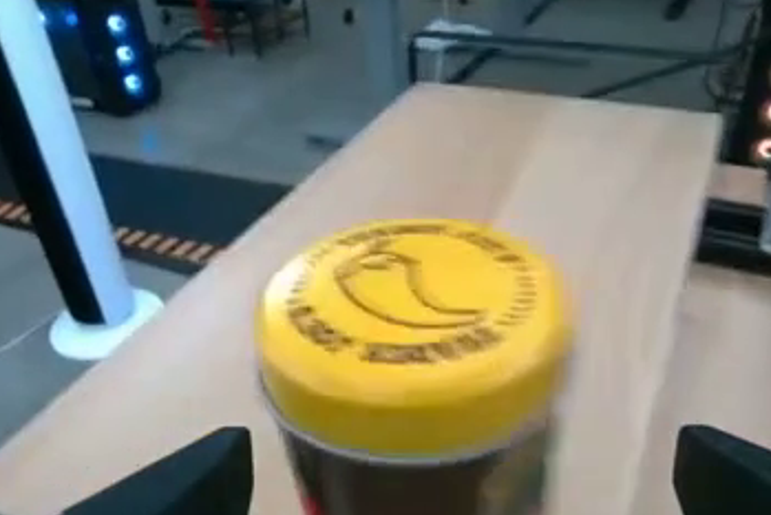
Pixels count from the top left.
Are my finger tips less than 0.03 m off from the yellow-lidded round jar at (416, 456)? Yes.
